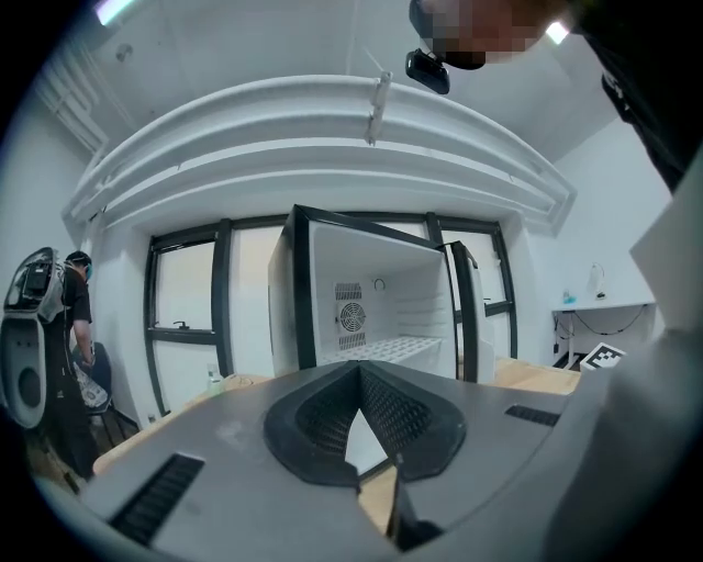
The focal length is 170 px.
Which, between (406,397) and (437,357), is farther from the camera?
(437,357)

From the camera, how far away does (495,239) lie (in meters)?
1.432

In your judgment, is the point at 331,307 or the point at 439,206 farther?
the point at 439,206

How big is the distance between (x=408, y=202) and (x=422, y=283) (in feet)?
3.002

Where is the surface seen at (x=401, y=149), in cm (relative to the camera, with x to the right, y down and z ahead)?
(30.1, -84.8, 88.5)

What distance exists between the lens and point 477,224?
1.376m

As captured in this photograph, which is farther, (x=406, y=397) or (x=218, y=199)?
(x=218, y=199)

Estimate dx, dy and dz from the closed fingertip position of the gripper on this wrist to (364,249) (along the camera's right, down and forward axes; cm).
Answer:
(1.1, -11.6, 21.6)

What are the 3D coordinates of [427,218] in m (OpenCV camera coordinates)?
(0.621, -0.530, 1.298)

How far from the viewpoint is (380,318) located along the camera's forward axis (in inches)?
20.80

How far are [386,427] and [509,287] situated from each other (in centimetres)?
200.2

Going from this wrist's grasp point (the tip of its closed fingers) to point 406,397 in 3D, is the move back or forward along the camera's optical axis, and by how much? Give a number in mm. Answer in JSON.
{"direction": "back", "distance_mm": 44}

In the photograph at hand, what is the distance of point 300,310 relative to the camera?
190 millimetres

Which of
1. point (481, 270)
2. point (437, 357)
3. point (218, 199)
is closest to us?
point (437, 357)

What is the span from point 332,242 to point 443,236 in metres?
1.370

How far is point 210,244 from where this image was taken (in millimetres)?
1052

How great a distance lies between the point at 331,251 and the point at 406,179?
3.397 feet

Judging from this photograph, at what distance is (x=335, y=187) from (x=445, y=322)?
0.944 metres

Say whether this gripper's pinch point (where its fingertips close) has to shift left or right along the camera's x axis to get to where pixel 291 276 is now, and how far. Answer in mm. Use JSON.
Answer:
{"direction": "left", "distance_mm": 85}

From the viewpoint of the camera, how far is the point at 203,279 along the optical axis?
1.019m

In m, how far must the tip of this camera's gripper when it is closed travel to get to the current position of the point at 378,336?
0.425

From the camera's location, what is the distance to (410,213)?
1.301 metres

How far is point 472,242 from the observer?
4.535 feet

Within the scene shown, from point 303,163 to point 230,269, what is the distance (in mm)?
921

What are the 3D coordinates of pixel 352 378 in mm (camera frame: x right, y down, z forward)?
(-2, 62, 98)

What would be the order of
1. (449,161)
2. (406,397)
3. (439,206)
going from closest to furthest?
(406,397)
(449,161)
(439,206)

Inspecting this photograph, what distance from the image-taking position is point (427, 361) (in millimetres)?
441
